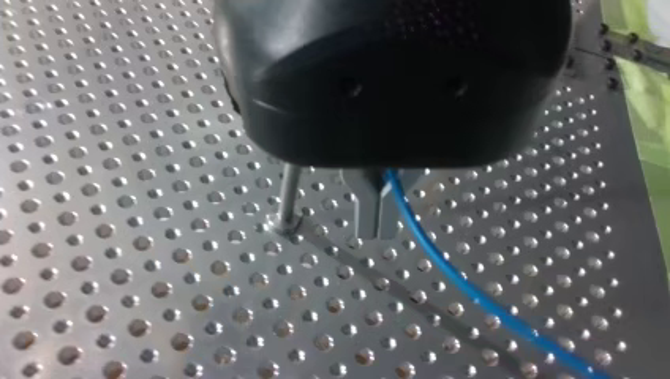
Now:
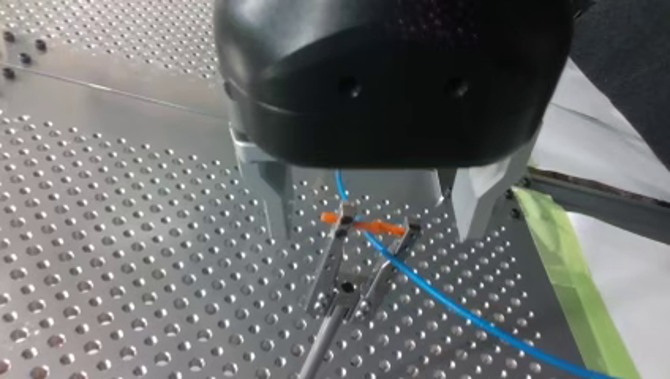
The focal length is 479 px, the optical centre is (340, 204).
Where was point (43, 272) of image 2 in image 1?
[67, 61]
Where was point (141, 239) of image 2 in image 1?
[168, 48]
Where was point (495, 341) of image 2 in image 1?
[546, 202]
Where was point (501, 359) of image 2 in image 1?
[549, 220]
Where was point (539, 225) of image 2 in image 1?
[642, 99]
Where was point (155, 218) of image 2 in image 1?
[187, 32]
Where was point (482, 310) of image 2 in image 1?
[539, 170]
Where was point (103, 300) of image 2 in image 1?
[118, 93]
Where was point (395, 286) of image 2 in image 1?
hidden
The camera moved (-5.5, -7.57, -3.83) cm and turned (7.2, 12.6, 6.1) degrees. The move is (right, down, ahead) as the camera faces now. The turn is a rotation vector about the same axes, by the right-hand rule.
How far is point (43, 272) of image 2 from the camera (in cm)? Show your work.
In image 1: (67, 61)
Lens distortion: small
Corrected for the turn = (67, 61) rotated by (-7.2, -12.6, -6.1) degrees = (-98, 146)
Disparity in x = -98 − 43 = -141 px
Pixels from centre = -98 − 340 = -438 px
Depth = (focal length × move right − pixels from centre × move ahead) / disparity = (479 × (-5.5) − (-438) × (-3.83)) / (-141) = (-2634.5 − 1677.54) / (-141) = -4312.04 / (-141) = 30.6 cm
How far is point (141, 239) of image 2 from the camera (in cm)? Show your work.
In image 1: (168, 48)
Lens distortion: small
Corrected for the turn = (168, 48) rotated by (-7.2, -12.6, -6.1) degrees = (30, 125)
Disparity in y = 125 − 239 = -114 px
Pixels from centre = 125 − 204 = -79 px
Depth = (focal length × move down − pixels from centre × move ahead) / disparity = (479 × (-7.57) − (-79) × (-3.83)) / (-114) = (-3626.03 − 302.57) / (-114) = -3928.6 / (-114) = 34.5 cm
